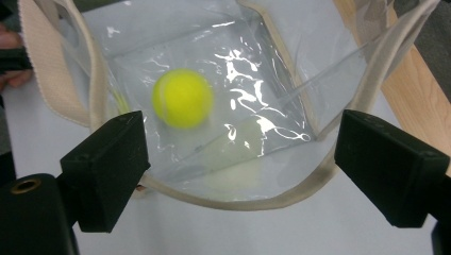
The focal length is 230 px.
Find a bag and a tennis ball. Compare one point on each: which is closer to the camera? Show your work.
Bag: at (294, 60), depth ≈ 32.1 cm
Tennis ball: at (182, 94), depth ≈ 27.4 cm
Depths: 27.4 < 32.1
Answer: tennis ball
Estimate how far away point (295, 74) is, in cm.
31.6
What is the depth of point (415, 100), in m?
0.32
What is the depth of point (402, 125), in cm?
30.9
